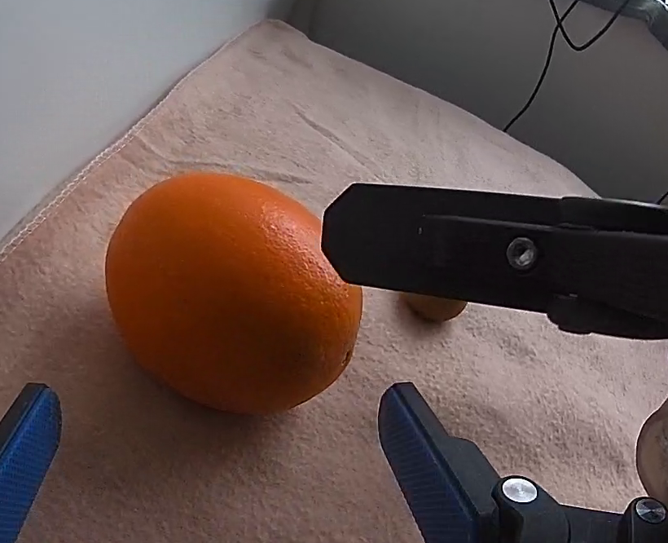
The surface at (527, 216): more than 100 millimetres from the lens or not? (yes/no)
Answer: no
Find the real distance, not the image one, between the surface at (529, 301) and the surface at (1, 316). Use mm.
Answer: Around 136 millimetres.
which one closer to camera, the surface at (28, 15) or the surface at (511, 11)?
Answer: I'd say the surface at (28, 15).
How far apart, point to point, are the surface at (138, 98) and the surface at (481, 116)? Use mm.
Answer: Around 418 millimetres.
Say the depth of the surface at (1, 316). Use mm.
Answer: Looks like 123 millimetres.
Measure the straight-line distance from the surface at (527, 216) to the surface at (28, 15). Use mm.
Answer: It's about 123 millimetres.
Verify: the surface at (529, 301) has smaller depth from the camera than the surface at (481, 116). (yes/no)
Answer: yes
